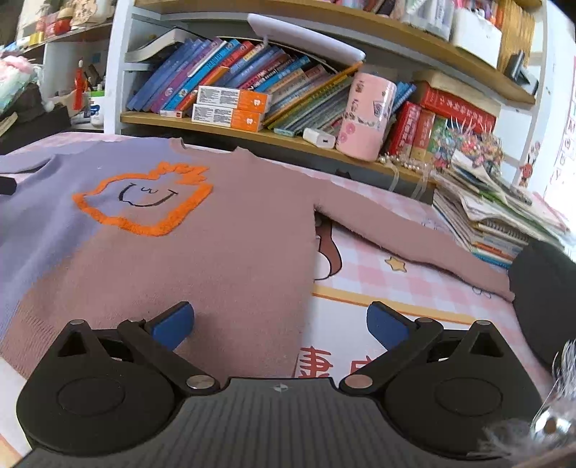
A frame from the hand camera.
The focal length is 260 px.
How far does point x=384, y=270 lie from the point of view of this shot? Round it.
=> approximately 25 cm
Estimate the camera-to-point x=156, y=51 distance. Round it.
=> approximately 44 cm
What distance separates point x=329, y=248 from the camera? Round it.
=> approximately 26 cm
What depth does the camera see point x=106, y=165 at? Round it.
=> approximately 32 cm
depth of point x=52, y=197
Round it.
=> approximately 23 cm
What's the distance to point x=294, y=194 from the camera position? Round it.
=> approximately 33 cm
